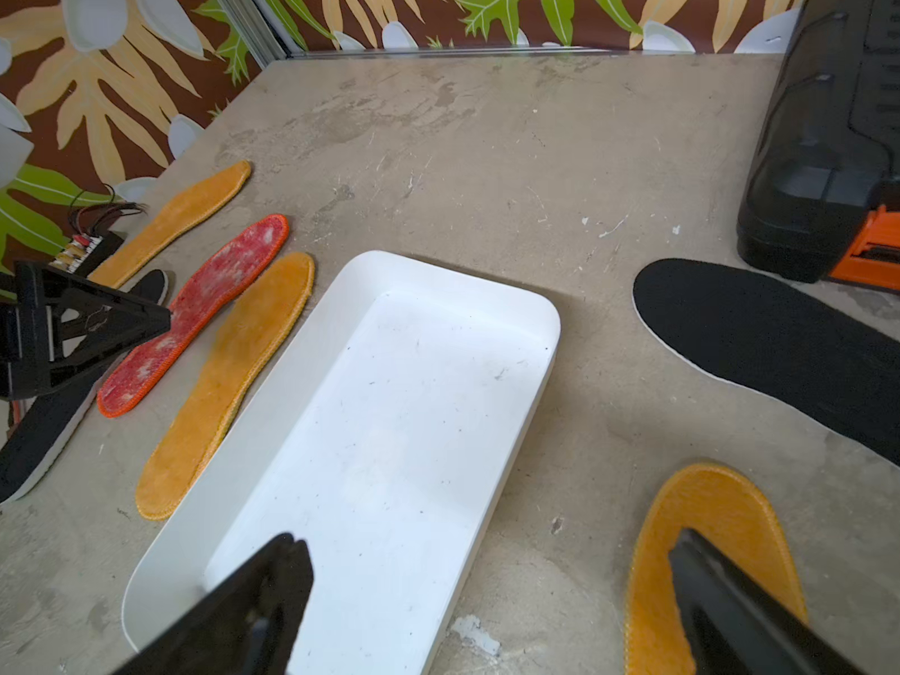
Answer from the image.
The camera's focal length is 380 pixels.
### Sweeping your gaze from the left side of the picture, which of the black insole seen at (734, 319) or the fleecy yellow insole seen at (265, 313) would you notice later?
the black insole

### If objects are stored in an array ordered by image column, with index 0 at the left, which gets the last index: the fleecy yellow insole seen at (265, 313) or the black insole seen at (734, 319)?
the black insole

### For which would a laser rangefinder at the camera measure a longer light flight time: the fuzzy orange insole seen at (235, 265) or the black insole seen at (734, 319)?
the fuzzy orange insole

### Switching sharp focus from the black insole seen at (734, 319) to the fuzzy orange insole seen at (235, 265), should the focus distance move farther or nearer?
farther

